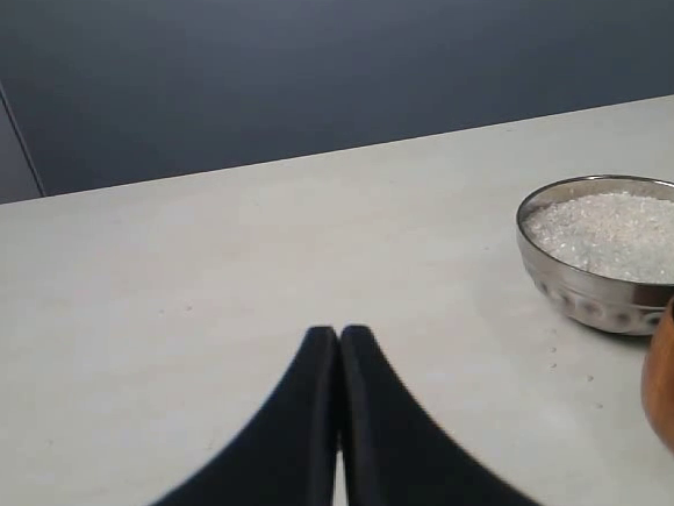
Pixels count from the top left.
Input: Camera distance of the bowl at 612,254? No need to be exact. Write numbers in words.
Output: three hundred seventy millimetres
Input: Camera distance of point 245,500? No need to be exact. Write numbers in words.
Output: sixty-three millimetres
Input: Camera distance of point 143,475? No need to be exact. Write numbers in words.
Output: three hundred thirty millimetres
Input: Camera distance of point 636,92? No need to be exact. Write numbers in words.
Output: nine hundred ten millimetres
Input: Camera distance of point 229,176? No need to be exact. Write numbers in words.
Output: six hundred seventy-two millimetres
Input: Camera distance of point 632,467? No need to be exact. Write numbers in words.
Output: three hundred three millimetres
